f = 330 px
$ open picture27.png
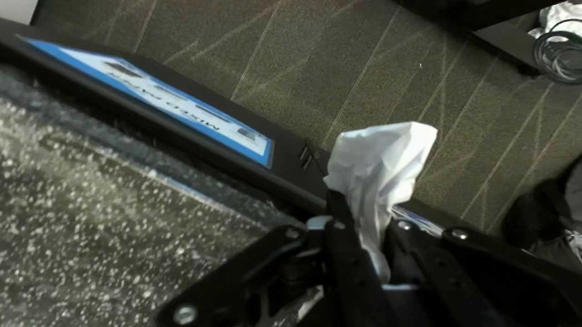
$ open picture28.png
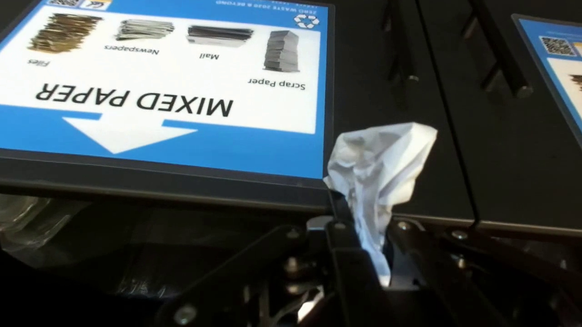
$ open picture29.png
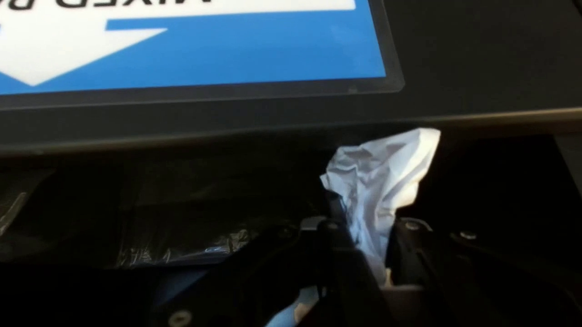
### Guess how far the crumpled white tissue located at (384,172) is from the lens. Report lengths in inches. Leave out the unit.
5.2

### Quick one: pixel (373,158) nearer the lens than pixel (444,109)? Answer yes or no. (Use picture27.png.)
Yes

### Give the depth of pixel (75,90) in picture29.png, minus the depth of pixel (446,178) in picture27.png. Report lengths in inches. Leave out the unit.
-37.4

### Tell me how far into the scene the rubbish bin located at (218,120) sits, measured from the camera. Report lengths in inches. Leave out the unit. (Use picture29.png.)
4.9

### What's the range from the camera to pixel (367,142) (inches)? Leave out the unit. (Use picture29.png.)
5.3

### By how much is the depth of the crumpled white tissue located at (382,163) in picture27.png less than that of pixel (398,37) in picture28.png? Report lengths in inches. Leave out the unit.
4.7

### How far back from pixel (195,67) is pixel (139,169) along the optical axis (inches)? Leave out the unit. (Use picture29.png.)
14.5

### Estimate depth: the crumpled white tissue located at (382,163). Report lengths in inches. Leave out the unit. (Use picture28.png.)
5.7

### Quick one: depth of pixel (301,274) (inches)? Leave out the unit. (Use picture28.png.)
4.7

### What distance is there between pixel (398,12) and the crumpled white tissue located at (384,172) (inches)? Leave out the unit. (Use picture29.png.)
2.9

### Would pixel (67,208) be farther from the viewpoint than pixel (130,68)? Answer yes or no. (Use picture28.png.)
Yes

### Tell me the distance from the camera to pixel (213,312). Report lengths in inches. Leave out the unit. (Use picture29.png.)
3.3

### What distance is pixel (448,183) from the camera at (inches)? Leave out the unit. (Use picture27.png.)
42.6

